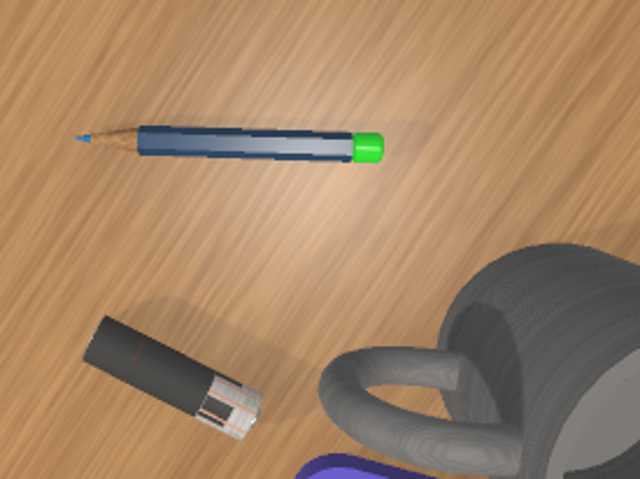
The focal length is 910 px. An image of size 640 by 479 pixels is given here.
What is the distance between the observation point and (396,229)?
0.261 metres

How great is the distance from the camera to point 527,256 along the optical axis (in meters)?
0.252

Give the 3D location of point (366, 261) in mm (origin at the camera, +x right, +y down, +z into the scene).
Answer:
(13, 6, 262)

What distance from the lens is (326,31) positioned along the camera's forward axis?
0.829ft

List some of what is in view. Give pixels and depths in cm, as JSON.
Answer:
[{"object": "pencil", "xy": [245, 143], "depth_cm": 24.7}, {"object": "battery", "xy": [173, 377], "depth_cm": 24.8}]

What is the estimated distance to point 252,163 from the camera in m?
0.256

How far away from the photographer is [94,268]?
0.843 feet

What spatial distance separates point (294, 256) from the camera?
260mm

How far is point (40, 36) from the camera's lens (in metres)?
0.248

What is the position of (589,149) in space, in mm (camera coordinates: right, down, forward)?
(74, -25, 261)

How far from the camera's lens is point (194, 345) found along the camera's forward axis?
26.2cm
